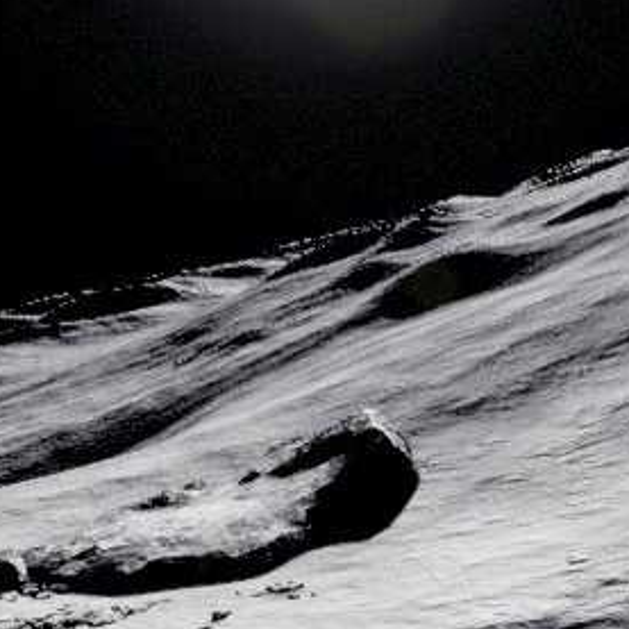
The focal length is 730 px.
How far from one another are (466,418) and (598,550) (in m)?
36.8

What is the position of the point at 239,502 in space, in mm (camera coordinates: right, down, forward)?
(-4801, 12979, 49425)

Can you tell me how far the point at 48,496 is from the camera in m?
76.0

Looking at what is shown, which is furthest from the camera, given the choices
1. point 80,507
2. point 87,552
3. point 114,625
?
point 80,507

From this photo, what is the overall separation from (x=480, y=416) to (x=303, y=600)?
35226mm

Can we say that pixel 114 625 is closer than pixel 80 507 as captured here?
Yes

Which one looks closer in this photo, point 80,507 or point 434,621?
point 434,621

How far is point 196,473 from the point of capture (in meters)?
71.8

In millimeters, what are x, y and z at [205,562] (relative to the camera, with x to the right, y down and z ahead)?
(-5615, 13388, 38959)

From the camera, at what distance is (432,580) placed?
28.5 m

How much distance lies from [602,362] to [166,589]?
4261cm

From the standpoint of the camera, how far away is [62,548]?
1858 inches

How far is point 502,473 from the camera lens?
45619mm

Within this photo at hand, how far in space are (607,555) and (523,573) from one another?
334cm

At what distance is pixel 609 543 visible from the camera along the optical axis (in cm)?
2653

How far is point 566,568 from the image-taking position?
25319mm

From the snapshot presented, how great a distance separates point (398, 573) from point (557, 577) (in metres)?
8.19

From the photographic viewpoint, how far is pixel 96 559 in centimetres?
4271

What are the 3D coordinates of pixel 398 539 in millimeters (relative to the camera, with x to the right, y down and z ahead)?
(4505, 12162, 37483)

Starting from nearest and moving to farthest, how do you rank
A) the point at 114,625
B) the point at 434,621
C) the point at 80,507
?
1. the point at 434,621
2. the point at 114,625
3. the point at 80,507

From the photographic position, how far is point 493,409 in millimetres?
62240

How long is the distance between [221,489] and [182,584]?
19688mm

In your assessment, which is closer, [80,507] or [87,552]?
[87,552]
